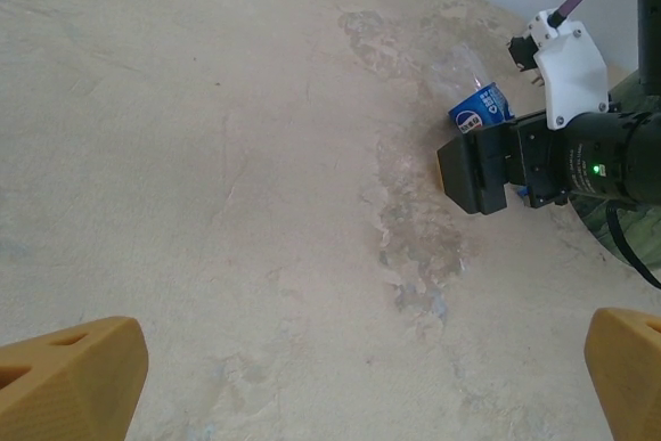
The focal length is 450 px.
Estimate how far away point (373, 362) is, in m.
0.280
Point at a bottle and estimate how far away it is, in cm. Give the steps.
Position in the image: (457, 79)
Edges: (446, 106), (488, 79)
Apparent size = √((488 − 446)² + (106 − 79)²) = 50 px
True size ≈ 4.9 cm
Depth = focal length × true size / apparent size = 450 × 4.9 / 50 = 44.1 cm
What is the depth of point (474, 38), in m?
0.513
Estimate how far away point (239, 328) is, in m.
0.253
